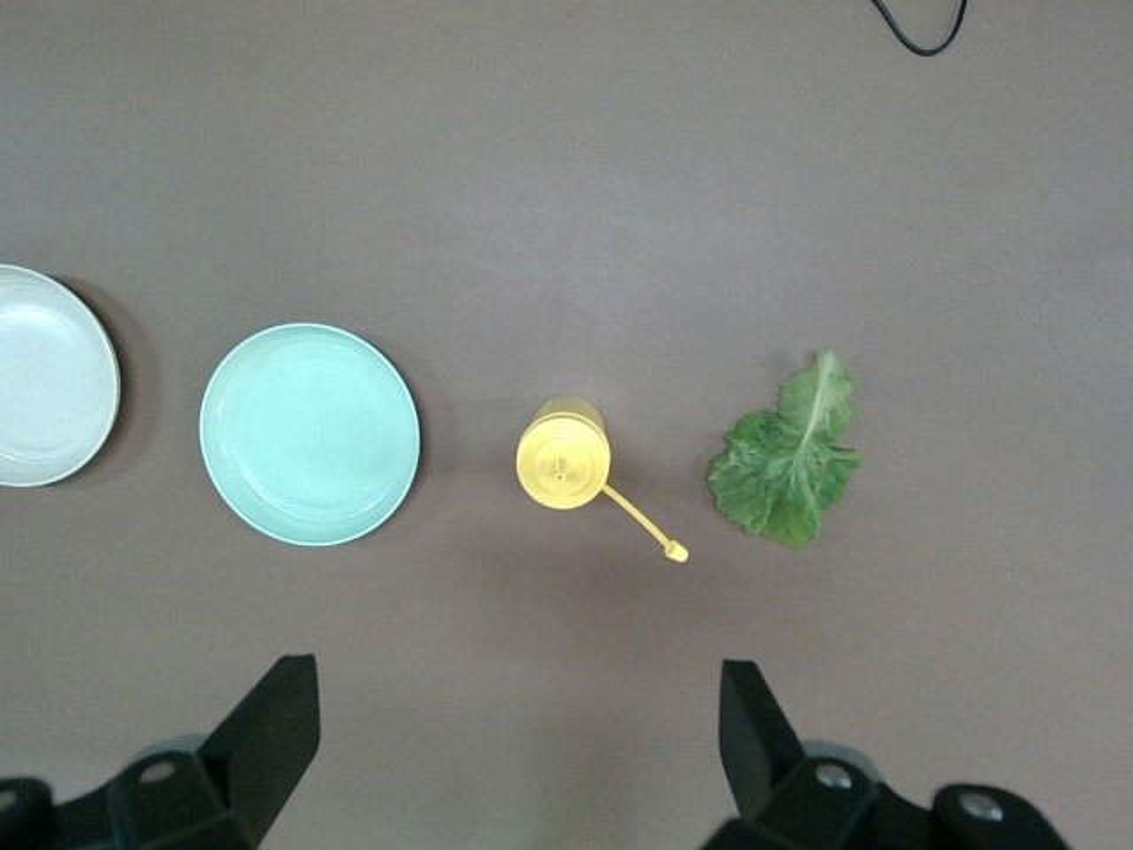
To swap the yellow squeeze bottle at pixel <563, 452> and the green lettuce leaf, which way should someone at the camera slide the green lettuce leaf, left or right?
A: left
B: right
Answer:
A
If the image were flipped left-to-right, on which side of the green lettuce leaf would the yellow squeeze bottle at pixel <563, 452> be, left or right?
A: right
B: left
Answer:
A
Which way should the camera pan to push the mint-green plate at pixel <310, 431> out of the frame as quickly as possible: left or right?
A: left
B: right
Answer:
B
